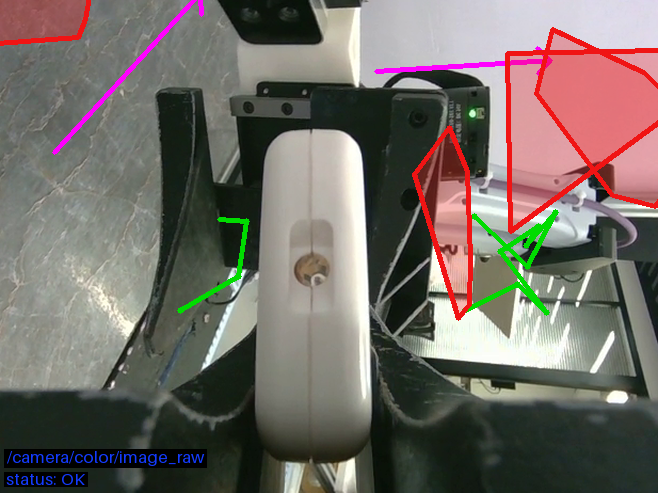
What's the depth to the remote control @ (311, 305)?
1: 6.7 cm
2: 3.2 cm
1
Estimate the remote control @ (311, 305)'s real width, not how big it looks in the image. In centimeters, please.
1.6 cm
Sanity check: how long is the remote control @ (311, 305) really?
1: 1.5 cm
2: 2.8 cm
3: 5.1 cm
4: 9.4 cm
3
